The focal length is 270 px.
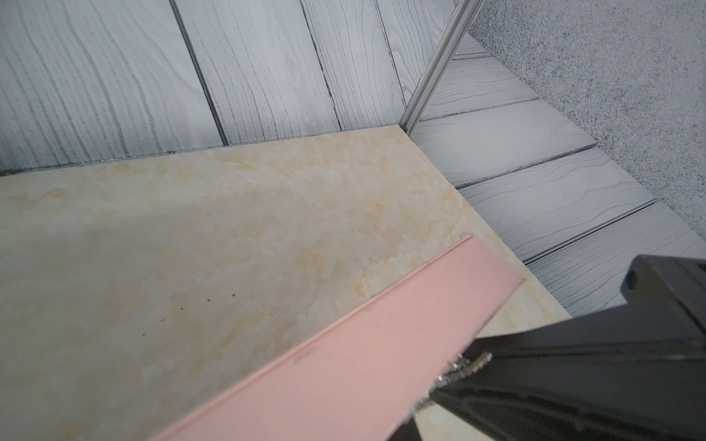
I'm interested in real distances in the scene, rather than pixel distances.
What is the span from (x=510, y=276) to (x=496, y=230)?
1.922 ft

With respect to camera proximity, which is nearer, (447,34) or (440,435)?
(440,435)

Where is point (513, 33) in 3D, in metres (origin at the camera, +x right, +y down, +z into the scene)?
(0.302, -0.329, 0.507)

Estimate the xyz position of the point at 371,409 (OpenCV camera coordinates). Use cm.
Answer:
(0.4, 3.9, 5.7)

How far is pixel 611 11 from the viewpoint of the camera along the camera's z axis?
40.6 centimetres

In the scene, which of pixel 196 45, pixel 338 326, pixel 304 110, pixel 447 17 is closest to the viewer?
pixel 338 326

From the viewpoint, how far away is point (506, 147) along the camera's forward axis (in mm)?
560

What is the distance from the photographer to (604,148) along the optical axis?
45.5 cm

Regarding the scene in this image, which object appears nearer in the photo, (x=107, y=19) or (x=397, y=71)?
(x=107, y=19)

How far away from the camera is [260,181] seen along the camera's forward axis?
394 mm

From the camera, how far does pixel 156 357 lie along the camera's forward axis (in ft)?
0.780

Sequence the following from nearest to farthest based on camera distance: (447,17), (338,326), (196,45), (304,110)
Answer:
(338,326), (196,45), (304,110), (447,17)

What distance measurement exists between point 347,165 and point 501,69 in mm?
365

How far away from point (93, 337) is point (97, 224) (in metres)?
0.108

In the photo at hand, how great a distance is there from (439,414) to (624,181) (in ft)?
1.621

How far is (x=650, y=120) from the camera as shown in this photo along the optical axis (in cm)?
40.7

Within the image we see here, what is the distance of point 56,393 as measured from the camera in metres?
0.206

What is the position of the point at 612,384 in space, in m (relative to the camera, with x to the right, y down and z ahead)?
(0.063, 0.037, 0.059)

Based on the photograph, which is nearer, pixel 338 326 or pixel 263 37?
pixel 338 326

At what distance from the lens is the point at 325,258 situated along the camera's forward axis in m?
0.357

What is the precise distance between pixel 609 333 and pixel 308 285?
28.9cm

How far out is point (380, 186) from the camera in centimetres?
48.7

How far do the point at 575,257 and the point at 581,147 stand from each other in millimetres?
201
